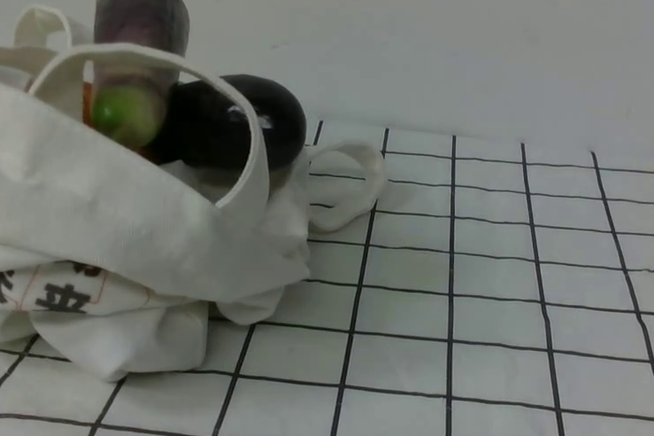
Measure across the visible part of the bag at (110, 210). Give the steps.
Actual size ≈ 13.1 cm
Edges: (54, 347), (175, 55)
Size in the image = √((175 - 54)² + (347 - 55)²) = 316 px
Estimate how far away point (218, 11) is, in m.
0.56
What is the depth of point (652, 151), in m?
0.59
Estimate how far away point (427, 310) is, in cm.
41.8
